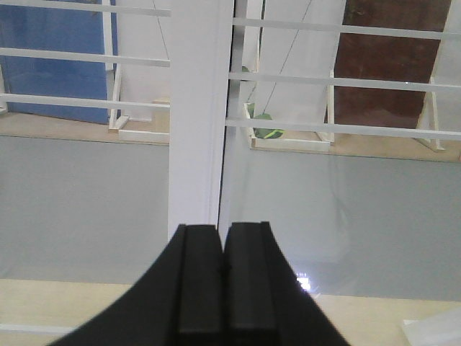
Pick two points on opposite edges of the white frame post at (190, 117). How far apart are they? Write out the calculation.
True size: about 7.3 cm
Opposite edges: (171, 117), (225, 119)
Apparent size = sqrt((225 - 171)^2 + (119 - 117)^2) = 54 px
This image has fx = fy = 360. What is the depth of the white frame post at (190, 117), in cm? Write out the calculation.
Depth = focal length * true size / apparent size = 360 * 7.3 / 54 = 48.7 cm
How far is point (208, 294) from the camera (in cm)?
8.2
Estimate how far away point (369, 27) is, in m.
0.492
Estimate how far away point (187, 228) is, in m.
0.112
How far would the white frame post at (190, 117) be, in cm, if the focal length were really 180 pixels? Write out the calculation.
Depth = focal length * true size / apparent size = 180 * 7.3 / 54 = 24.3 cm
